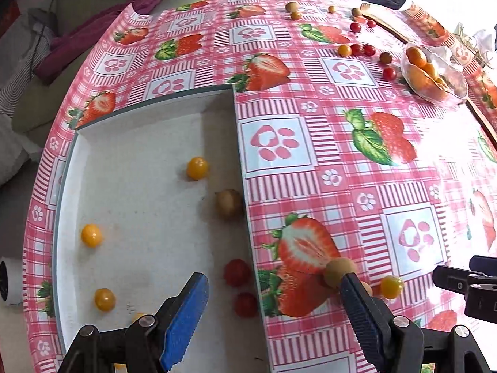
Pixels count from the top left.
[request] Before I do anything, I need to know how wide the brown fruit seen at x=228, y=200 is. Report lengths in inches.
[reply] 0.9 inches
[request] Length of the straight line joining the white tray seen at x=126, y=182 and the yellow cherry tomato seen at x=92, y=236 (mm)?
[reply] 68 millimetres
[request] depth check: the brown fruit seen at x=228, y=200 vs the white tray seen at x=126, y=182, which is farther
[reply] the white tray
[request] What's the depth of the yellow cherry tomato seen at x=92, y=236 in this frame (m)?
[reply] 0.162 metres
